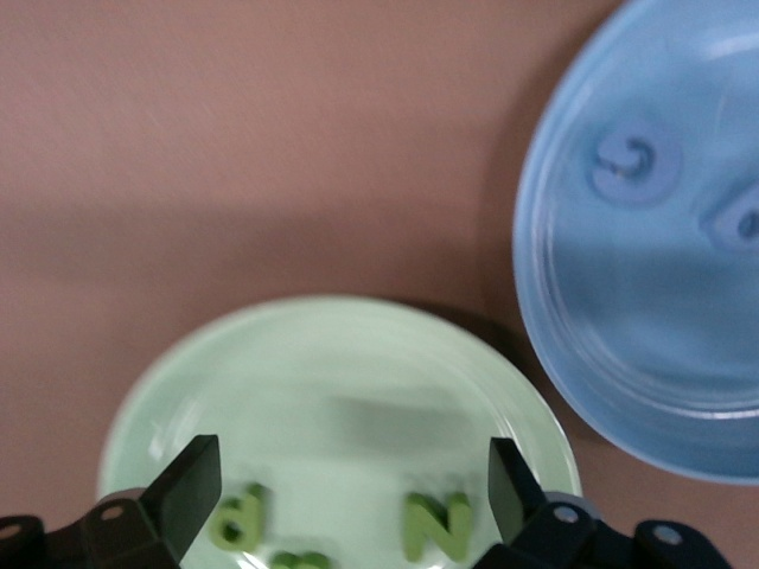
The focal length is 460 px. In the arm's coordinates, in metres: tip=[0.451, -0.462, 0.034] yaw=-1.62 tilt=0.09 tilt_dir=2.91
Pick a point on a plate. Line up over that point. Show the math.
Plate: at (346, 406)
Where the gripper would land: (361, 415)
Error right in the picture ≈ -0.006 m
Error up in the picture ≈ 0.005 m
Picture right, in the arm's axes = (cos(yaw), sin(yaw)) = (cos(-1.62), sin(-1.62)) = (-0.049, -0.999)
Picture up, in the arm's axes = (-sin(yaw), cos(yaw)) = (0.999, -0.049)
Move = error right × picture right + error up × picture up = -0.006 × (-0.049, -0.999) + 0.005 × (0.999, -0.049) = (0.005, 0.006) m
Goal = tip + move = (0.451, -0.462) + (0.005, 0.006) = (0.456, -0.456) m
Length of the move = √(0.005² + 0.006²) = 0.008 m
Lined up before moving (within 0.02 m)? 0.008 < 0.02, so yes
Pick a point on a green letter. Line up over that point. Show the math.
Green letter: at (425, 520)
Where the gripper would land: (361, 415)
Error right in the picture ≈ 0.027 m
Error up in the picture ≈ -0.049 m
Picture right, in the arm's axes = (cos(yaw), sin(yaw)) = (cos(-1.62), sin(-1.62)) = (-0.049, -0.999)
Picture up, in the arm's axes = (-sin(yaw), cos(yaw)) = (0.999, -0.049)
Move = error right × picture right + error up × picture up = 0.027 × (-0.049, -0.999) + (-0.049) × (0.999, -0.049) = (-0.050, -0.025) m
Goal = tip + move = (0.451, -0.462) + (-0.050, -0.025) = (0.401, -0.487) m
Length of the move = √((-0.050)² + (-0.025)²) = 0.056 m
Lined up before moving (within 0.02 m)? 0.056 ≥ 0.02, so no
